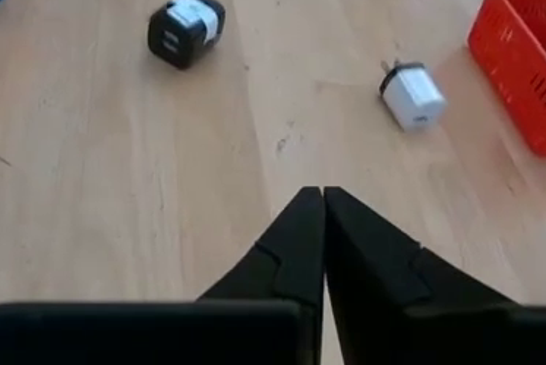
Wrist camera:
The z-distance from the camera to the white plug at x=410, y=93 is 30.7 cm.
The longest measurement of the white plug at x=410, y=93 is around 4.6 cm.
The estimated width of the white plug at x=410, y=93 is 3.2 cm.
